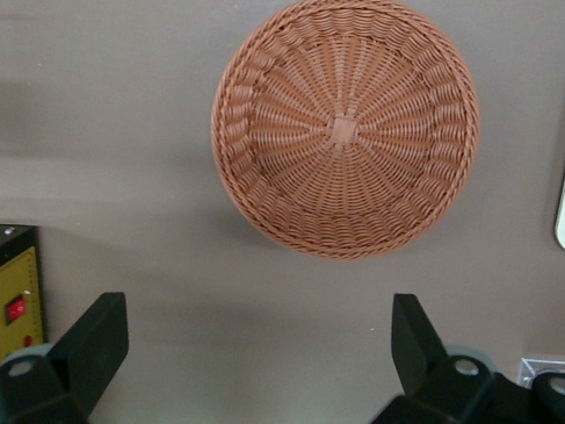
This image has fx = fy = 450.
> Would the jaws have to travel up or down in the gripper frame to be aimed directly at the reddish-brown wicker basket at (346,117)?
Up.
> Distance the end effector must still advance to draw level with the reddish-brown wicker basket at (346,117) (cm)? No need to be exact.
38 centimetres.
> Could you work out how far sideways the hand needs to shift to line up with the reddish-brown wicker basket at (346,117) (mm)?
Right: 73 millimetres.
